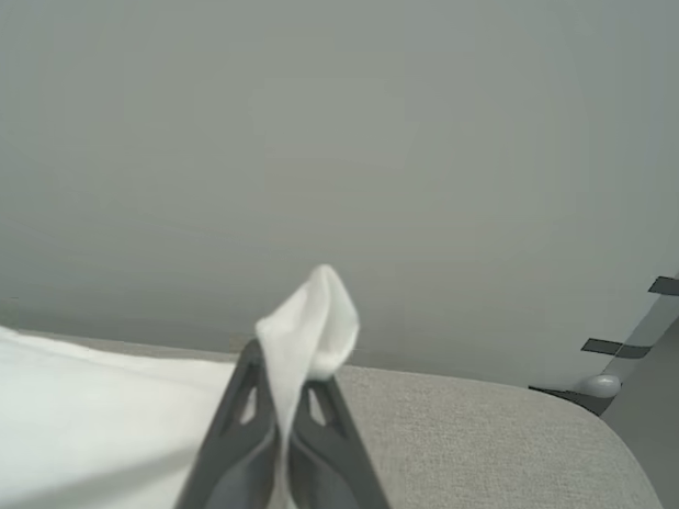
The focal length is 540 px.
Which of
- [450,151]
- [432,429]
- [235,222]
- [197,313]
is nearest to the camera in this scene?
[432,429]

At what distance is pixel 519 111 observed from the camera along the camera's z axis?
450 mm

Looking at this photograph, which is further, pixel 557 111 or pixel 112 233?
pixel 112 233

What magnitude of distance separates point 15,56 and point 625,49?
48.2 centimetres

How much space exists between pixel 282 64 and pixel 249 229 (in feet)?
0.556

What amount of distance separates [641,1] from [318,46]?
0.219 metres

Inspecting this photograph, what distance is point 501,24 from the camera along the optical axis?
41.2cm

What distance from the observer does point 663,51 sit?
41.7cm

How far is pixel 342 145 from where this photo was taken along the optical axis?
0.478 m

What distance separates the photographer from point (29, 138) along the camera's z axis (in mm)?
496

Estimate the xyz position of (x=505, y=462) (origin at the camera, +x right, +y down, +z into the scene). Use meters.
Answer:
(0.118, 0.150, 0.393)

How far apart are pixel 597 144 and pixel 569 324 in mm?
205

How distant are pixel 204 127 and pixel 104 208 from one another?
0.509ft

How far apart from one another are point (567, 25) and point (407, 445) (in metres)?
0.316

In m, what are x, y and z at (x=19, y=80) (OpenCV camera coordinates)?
(-0.287, -0.157, 0.459)

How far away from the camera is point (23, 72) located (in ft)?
1.489

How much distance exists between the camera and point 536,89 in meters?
0.439

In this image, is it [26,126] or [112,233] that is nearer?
[26,126]

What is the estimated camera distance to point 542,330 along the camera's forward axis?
597 millimetres

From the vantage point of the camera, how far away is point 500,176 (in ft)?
1.597

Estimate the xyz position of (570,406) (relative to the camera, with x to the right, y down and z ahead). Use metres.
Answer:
(0.192, 0.129, 0.469)

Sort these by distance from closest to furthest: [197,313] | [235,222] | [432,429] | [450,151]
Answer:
[432,429] → [450,151] → [235,222] → [197,313]
